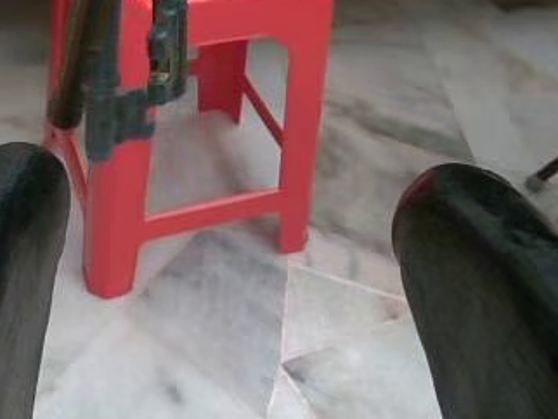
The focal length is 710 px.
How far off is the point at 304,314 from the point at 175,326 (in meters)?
0.18

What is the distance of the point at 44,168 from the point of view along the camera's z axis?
0.09m

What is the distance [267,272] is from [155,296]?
6.68 inches

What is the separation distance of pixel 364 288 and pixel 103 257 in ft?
1.25

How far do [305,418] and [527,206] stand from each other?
0.85 m

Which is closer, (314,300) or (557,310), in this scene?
(557,310)

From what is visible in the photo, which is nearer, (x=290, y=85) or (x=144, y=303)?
(x=290, y=85)

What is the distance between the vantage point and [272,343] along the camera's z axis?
0.96 meters

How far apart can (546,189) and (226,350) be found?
653mm

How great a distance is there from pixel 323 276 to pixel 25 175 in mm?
975

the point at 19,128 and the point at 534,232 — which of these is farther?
the point at 19,128

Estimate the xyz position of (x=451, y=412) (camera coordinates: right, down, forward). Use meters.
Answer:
(0.022, 0.026, 0.096)

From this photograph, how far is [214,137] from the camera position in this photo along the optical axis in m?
1.22

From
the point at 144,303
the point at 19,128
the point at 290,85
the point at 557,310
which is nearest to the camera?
the point at 557,310

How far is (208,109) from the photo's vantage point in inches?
49.41

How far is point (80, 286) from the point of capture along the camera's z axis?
0.97 m

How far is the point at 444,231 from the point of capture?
9.5 centimetres

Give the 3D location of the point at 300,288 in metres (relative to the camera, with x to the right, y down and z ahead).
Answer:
(0.027, 0.110, 1.033)

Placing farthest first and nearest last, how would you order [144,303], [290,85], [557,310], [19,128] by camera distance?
[19,128] > [144,303] > [290,85] > [557,310]

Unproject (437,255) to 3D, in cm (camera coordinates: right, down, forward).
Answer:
(2.0, 0.6, 9.7)

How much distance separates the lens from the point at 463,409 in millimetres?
91

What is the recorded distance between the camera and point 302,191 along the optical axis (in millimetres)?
992

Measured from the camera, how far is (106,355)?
35.70 inches
